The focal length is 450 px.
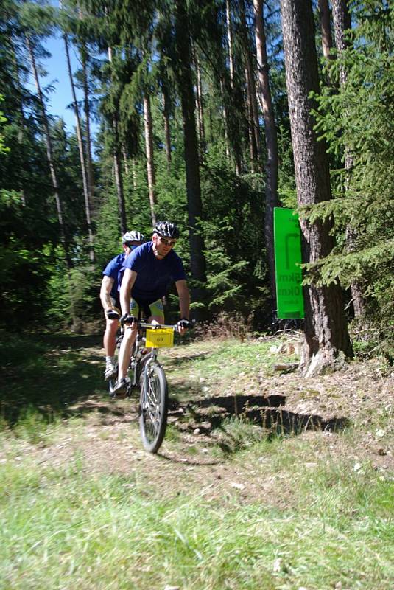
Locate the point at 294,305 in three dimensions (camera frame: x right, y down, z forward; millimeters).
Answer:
(1331, 146, 6156)

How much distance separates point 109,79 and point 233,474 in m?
12.1

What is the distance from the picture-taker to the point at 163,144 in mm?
29781

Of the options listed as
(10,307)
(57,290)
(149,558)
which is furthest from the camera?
(57,290)

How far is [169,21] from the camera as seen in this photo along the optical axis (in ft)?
37.7

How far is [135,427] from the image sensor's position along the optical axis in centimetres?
507

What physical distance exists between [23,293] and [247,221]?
291 inches

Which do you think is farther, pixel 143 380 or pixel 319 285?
pixel 319 285

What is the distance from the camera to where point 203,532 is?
8.79ft

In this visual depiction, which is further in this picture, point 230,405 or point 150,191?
point 150,191

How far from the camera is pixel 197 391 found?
6.39 metres

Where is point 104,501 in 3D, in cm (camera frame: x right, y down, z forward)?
(-65, 145, 317)

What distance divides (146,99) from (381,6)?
24.8 ft

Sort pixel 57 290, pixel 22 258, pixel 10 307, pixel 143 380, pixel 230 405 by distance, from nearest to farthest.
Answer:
pixel 143 380 → pixel 230 405 → pixel 22 258 → pixel 10 307 → pixel 57 290

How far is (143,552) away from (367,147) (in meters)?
4.84

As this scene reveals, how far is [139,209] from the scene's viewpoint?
2028 centimetres

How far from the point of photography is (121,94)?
1241 cm

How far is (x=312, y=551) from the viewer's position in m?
2.55

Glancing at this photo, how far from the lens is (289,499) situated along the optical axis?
3.35 m

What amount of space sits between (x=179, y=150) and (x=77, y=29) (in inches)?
298

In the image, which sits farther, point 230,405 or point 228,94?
point 228,94

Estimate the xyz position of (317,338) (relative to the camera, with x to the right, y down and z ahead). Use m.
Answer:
(1.62, 0.59, 6.04)

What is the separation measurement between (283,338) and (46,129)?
1389 centimetres
